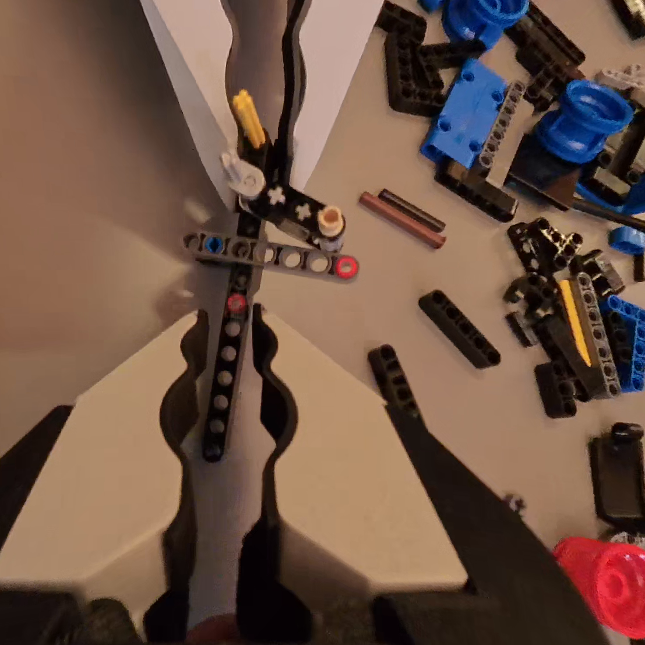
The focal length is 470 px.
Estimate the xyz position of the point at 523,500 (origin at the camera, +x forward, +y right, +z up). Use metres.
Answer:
(0.195, 0.073, -0.070)

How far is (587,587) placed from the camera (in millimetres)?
180

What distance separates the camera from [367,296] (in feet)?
0.64

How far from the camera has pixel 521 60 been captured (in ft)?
0.88

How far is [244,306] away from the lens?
0.476 ft

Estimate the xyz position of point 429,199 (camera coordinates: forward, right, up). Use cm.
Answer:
(22.2, 4.2, 5.1)

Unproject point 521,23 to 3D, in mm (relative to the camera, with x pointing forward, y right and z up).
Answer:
(265, 90, 142)

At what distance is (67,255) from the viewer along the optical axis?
0.489 ft

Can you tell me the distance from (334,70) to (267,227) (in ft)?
0.20

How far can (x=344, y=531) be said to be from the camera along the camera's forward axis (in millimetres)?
69

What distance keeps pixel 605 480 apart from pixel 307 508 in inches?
7.36

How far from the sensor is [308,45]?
0.14 metres

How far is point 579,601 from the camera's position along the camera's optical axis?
6.7 centimetres

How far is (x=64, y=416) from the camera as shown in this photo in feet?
0.27
